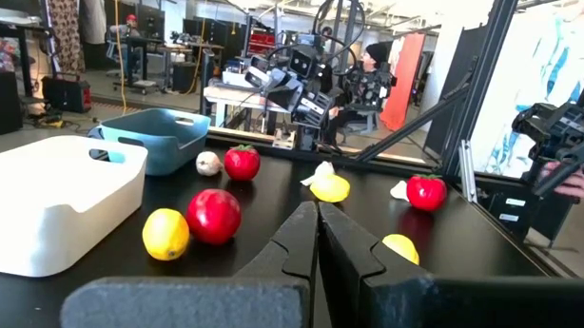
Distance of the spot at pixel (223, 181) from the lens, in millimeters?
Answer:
Approx. 566 millimeters
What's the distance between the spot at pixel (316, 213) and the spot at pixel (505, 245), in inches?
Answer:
Approx. 20.9 inches
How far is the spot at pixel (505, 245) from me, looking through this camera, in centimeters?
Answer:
Approx. 48.8 centimeters
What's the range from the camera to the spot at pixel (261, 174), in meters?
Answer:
Approx. 0.621 meters
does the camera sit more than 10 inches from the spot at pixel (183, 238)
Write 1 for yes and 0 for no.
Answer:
1
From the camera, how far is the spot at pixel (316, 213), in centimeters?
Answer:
Approx. 9.2 centimeters
